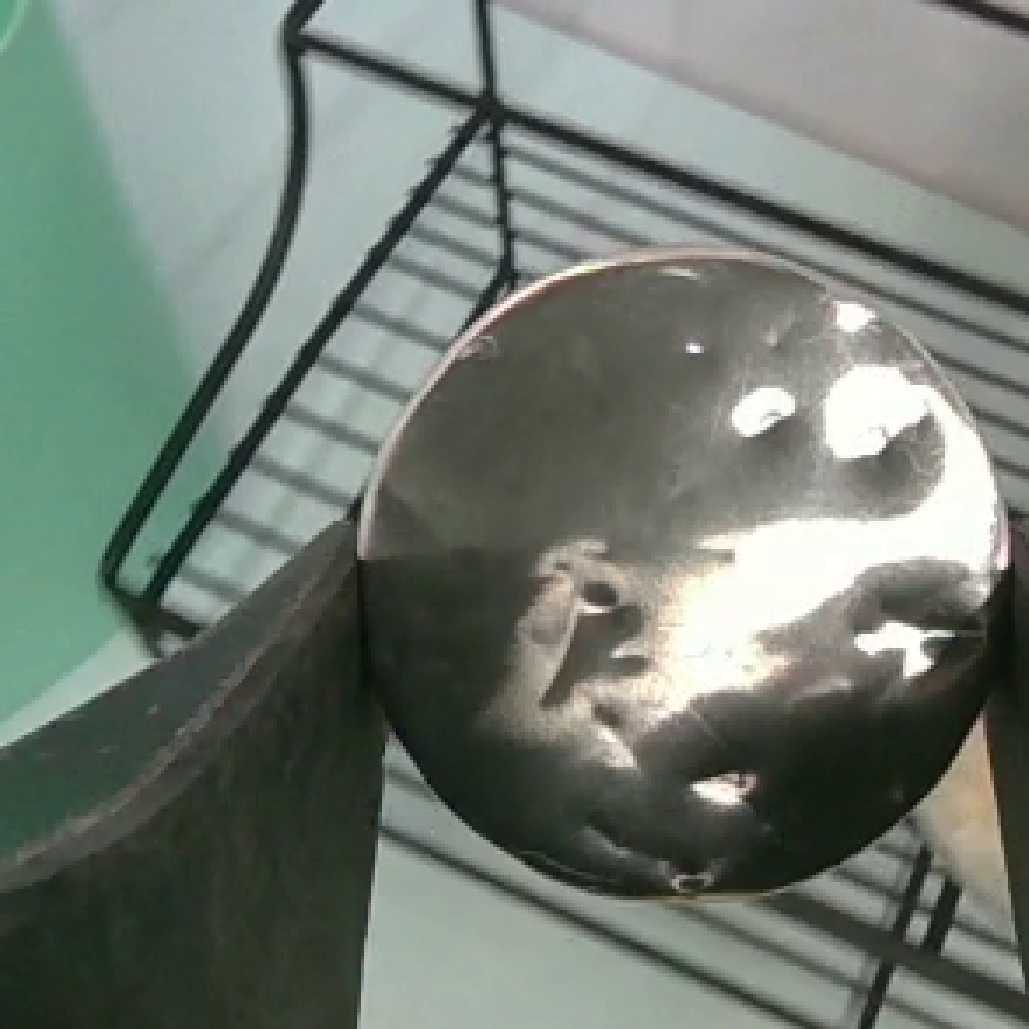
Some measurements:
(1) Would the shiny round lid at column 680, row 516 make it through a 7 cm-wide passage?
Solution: Yep
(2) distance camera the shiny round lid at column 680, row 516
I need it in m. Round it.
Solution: 0.13 m
